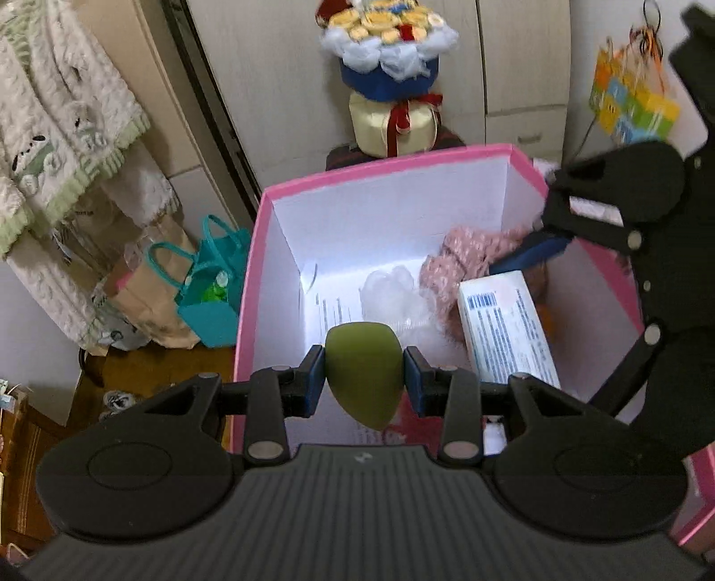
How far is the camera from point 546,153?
990mm

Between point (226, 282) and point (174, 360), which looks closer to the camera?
point (226, 282)

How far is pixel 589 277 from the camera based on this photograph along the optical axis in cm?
16.8

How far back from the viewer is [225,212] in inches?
41.15

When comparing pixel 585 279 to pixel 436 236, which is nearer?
pixel 585 279

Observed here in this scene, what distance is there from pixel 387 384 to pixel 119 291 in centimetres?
88.0

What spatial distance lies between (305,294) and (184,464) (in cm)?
25.1

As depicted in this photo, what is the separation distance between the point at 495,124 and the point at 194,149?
3.028 ft

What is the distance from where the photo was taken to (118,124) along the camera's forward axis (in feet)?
2.004

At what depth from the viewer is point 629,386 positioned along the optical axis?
0.085 m

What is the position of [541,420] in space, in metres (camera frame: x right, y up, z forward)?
(0.043, -0.034, 0.065)

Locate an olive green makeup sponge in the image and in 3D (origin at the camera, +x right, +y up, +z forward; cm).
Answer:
[363,373], at (0.1, -4.2, 13.9)

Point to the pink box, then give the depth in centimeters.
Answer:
(250, 286), 17.8 centimeters

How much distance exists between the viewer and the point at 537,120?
35.04 inches

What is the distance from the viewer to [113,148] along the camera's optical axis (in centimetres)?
63.0

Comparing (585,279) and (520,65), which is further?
(520,65)

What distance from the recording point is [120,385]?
3.384 ft

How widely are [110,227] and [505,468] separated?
130.5 cm

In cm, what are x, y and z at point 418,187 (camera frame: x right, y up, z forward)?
(4.5, 6.9, 25.2)
